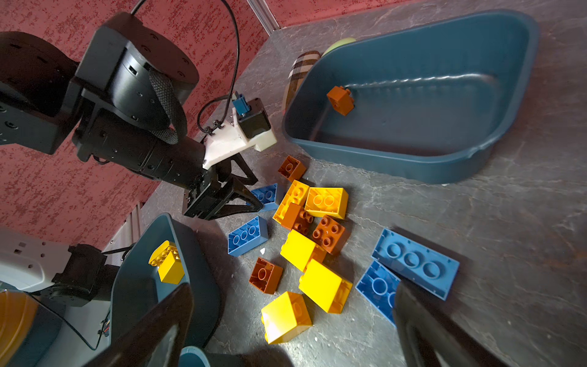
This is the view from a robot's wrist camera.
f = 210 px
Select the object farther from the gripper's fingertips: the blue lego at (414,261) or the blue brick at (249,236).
blue brick
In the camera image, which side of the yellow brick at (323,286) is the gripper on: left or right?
left
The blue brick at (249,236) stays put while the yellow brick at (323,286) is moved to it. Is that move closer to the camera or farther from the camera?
farther
